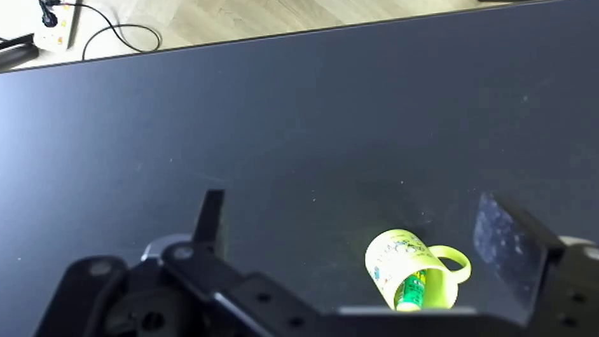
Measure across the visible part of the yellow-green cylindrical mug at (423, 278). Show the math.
Physical size ~ 12.2 cm
Edge pixels: (365, 256), (457, 291)
Size in pixels = sqrt((457 - 365)**2 + (291 - 256)**2) = 98 px
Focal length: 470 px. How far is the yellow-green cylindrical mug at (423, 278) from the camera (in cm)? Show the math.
Distance from the camera = focal length * physical size / size in pixels = 470 * 12.2 / 98 = 58.5 cm
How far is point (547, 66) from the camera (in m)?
0.603
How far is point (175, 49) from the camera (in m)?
0.528
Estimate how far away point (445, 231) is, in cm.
66.2
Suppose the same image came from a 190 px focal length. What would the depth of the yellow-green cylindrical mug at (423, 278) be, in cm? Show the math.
Distance from the camera = focal length * physical size / size in pixels = 190 * 12.2 / 98 = 23.7 cm
